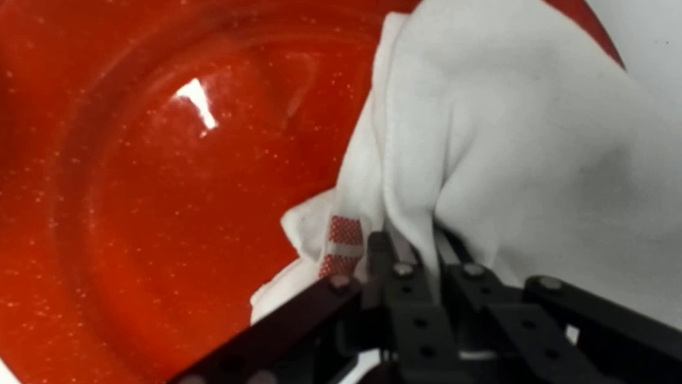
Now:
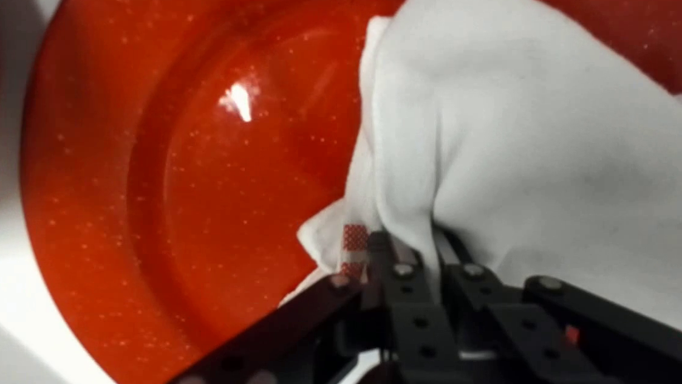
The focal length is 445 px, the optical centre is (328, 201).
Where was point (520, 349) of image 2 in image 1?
on the gripper
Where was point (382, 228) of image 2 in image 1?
moved
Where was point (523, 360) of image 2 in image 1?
on the gripper
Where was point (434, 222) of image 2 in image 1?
moved
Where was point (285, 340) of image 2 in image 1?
on the gripper
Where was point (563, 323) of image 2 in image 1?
on the gripper
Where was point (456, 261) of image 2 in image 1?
on the gripper
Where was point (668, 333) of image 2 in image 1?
on the gripper
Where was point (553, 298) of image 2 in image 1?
on the gripper
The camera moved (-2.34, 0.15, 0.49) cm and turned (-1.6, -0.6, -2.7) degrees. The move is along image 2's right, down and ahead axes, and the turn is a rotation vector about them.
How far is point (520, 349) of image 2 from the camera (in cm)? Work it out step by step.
Match in image 1: it moves with the camera, so can't triangulate
Depth by eye: about 9.3 cm
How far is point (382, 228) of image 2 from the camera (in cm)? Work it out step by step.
Match in image 1: it moved, so can't triangulate
Depth by eye: about 16.0 cm
